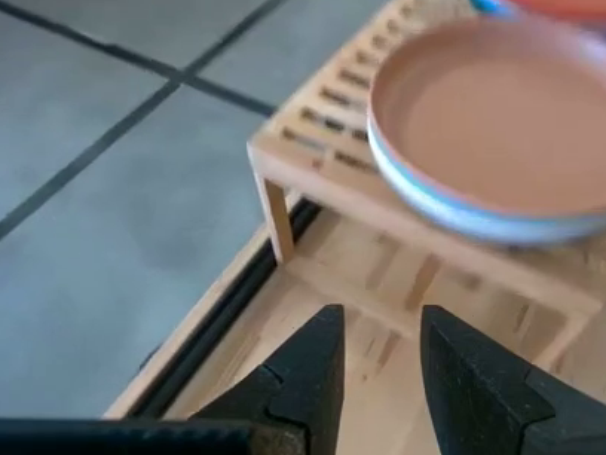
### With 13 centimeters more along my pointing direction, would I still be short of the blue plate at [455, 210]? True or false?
True.

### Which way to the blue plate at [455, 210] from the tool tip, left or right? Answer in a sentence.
The lateral correction needed for the blue plate at [455, 210] is to the right.

